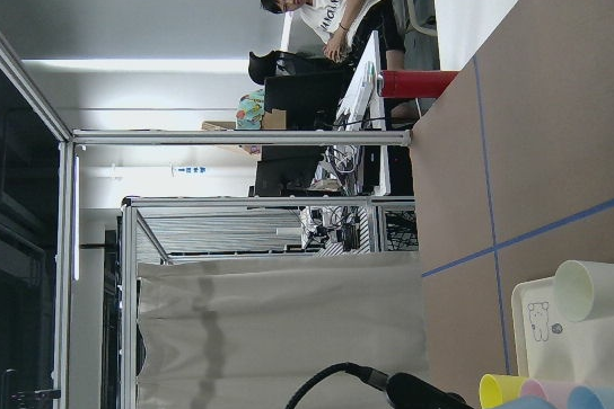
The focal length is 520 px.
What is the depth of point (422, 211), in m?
1.373
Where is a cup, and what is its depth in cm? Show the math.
Pixel: (589, 290)
Edges: (595, 263), (595, 318)
Size in pixels = 318 - 263 = 55 px
Real size ≈ 6.7 cm
Depth = focal length · real size / size in pixels = 520 · 6.7 / 55 = 63.3 cm
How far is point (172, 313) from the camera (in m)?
1.915
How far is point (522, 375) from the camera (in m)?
0.898
